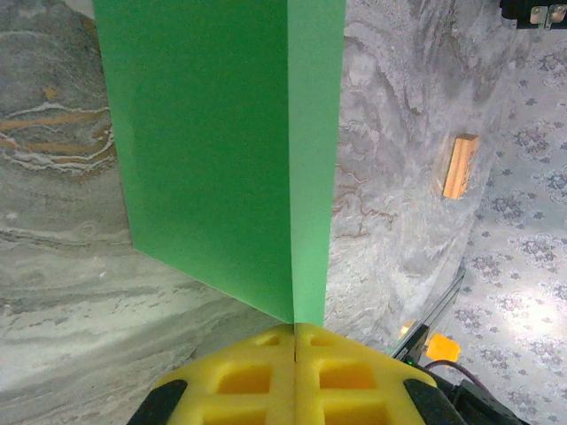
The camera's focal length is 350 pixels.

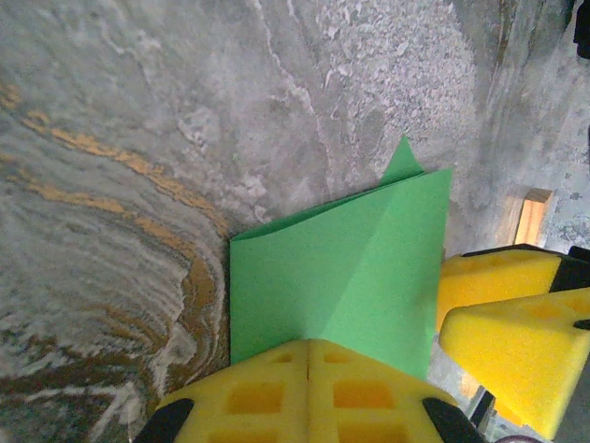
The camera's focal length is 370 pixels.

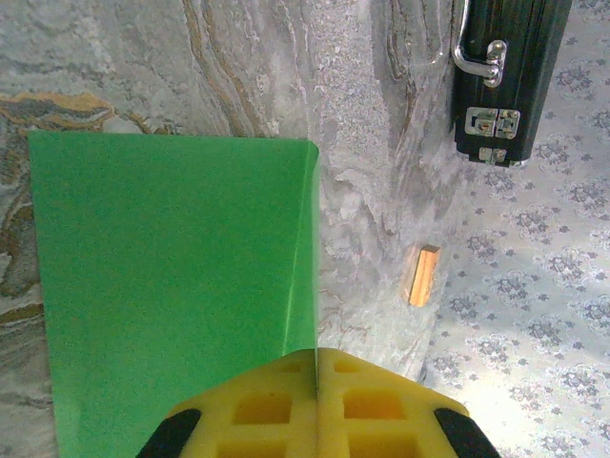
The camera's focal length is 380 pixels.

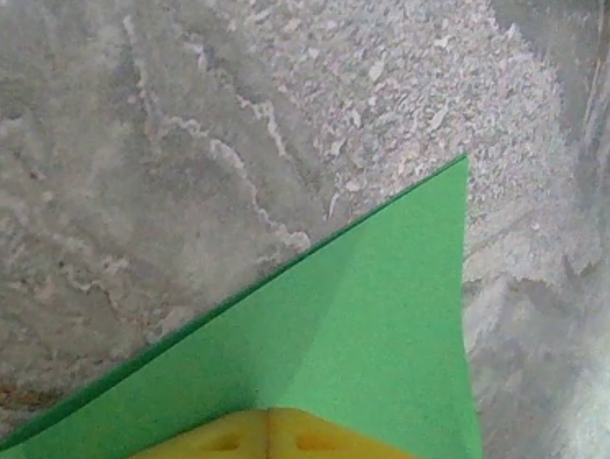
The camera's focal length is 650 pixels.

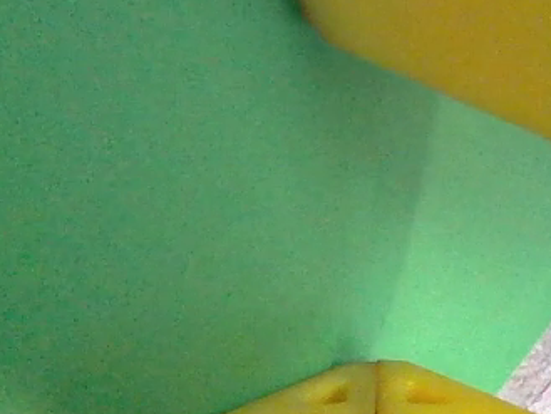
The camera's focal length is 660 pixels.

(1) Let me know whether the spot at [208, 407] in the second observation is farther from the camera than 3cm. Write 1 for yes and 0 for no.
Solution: 1
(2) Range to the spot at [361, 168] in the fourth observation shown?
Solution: approximately 10.0cm
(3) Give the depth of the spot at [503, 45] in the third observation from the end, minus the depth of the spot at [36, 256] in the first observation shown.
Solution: 18.5cm
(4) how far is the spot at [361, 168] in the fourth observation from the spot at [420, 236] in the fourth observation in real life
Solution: approximately 2.6cm
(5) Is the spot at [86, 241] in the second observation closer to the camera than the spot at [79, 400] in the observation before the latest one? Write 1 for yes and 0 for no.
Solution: 1
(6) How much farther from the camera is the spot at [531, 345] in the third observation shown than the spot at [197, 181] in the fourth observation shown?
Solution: 53.6cm
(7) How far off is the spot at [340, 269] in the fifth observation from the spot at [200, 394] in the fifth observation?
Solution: approximately 2.3cm
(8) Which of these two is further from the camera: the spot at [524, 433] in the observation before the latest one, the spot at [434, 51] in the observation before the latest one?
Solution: the spot at [524, 433] in the observation before the latest one
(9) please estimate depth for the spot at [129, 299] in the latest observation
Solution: approximately 7.3cm
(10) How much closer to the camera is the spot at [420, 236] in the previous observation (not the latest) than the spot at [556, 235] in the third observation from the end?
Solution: 46.9cm
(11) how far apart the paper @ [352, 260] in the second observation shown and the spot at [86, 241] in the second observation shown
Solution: approximately 6.6cm
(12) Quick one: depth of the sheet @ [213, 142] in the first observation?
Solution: approximately 7.0cm
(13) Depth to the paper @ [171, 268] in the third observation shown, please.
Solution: approximately 10.1cm
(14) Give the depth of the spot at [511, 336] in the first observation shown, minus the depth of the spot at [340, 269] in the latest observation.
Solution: 54.1cm
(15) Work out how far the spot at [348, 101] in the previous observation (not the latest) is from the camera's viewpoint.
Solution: approximately 9.4cm
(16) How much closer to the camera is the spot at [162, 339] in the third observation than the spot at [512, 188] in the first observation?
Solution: 48.7cm
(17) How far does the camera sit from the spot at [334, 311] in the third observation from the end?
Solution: approximately 22.0cm
